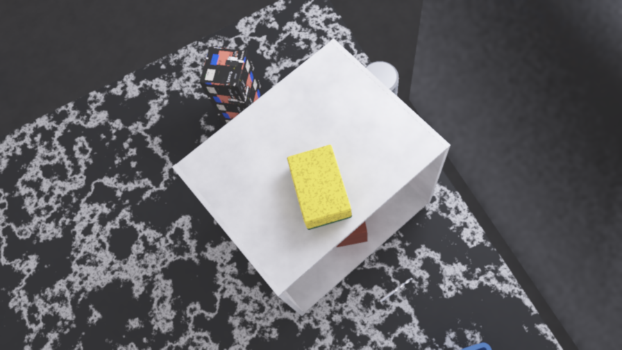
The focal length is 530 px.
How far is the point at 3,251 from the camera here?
3.267ft

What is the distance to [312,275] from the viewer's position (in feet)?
2.994

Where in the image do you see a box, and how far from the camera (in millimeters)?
[230, 82], 854 millimeters

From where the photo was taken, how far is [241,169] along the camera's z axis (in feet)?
2.395

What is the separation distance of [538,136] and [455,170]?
622 mm

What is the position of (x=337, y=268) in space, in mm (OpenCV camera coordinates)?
(45, 162, 912)

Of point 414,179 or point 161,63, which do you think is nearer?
point 414,179

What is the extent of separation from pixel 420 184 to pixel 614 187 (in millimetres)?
423

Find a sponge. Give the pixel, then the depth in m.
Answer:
(319, 187), 0.671 m

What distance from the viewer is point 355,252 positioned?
91.9cm

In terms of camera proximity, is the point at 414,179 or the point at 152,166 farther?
the point at 152,166

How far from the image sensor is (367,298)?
2.939ft

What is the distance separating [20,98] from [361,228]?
1.813m

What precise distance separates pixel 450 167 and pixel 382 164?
1.179 meters

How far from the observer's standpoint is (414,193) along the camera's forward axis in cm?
94.5

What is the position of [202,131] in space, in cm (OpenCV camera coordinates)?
(-21.5, -8.6, 104.1)

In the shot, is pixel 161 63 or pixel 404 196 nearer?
pixel 404 196

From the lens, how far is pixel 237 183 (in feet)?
2.372

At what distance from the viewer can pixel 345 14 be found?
6.864ft
